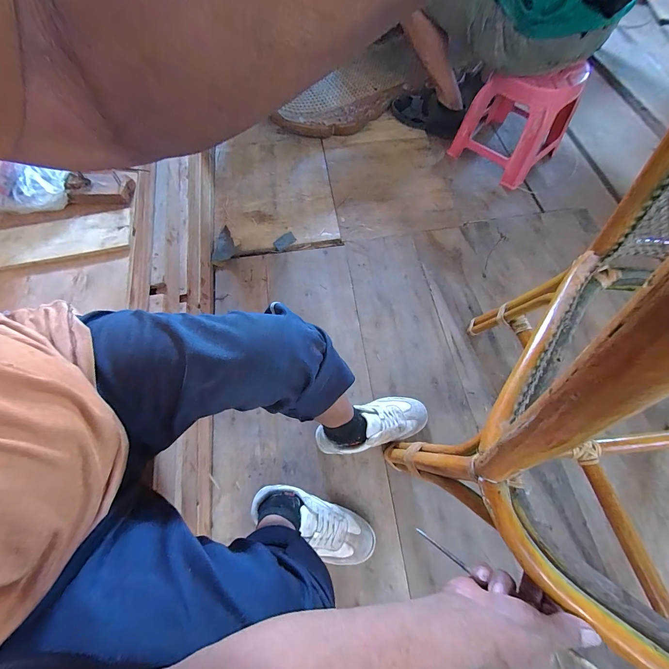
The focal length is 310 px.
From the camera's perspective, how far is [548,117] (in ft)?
3.046

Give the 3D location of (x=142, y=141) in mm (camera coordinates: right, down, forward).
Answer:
(-96, -97, 154)

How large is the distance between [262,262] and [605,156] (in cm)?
149.8

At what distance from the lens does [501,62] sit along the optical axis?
876mm

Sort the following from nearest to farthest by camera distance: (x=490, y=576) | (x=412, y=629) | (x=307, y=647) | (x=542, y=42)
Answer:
(x=307, y=647) → (x=412, y=629) → (x=490, y=576) → (x=542, y=42)

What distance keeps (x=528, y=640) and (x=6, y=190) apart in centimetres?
98.0

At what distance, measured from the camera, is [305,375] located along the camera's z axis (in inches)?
14.81

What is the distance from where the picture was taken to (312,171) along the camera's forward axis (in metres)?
1.077

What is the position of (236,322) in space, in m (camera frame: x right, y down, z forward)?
(-0.109, -0.013, 0.343)

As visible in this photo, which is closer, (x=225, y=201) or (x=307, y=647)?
(x=307, y=647)

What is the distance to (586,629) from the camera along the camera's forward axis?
27.2cm

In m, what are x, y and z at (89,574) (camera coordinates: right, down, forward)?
(-0.213, 0.209, 0.267)

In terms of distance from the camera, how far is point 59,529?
0.833 feet

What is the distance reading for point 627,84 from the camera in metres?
1.361

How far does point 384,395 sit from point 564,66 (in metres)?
1.067

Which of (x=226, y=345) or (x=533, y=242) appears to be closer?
(x=226, y=345)

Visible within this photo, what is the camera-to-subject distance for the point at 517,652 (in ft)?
0.805

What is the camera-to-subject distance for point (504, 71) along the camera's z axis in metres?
0.903

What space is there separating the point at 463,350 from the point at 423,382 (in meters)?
0.143

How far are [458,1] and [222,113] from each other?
1.068 meters

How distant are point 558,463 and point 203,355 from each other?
791 millimetres

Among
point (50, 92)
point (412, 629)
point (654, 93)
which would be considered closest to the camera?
point (50, 92)

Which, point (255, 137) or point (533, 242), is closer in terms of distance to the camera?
point (533, 242)
